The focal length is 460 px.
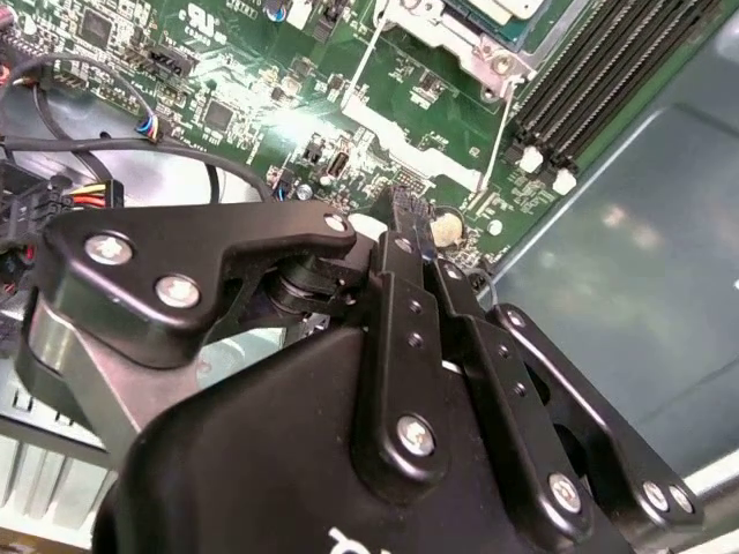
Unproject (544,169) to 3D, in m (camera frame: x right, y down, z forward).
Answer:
(0.080, -0.048, 0.205)

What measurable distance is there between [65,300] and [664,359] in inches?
6.35

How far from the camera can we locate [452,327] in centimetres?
11.0

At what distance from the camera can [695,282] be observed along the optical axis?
0.147 meters

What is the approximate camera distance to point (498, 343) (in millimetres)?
102

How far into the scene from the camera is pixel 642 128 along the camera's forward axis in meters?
0.202

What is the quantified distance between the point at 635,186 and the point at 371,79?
0.399ft

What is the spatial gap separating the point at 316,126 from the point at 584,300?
141 millimetres

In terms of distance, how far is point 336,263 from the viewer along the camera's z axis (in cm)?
11.4

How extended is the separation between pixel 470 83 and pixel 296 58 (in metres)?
0.077

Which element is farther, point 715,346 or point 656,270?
point 656,270

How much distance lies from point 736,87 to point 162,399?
21.3cm

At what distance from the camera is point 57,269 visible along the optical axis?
66 millimetres

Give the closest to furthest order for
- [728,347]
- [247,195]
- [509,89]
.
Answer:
[728,347] < [509,89] < [247,195]

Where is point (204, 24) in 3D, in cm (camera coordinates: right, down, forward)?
(-6.8, -10.5, 19.0)

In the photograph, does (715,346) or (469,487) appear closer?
(469,487)

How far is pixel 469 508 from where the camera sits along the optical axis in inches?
2.69

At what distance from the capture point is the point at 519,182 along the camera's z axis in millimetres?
227

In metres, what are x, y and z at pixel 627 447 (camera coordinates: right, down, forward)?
(0.056, 0.037, 0.097)

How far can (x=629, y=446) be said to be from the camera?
97mm

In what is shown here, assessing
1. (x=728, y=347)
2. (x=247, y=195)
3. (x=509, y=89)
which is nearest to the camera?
(x=728, y=347)

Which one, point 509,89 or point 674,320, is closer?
point 674,320

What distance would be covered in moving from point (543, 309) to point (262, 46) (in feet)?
0.554
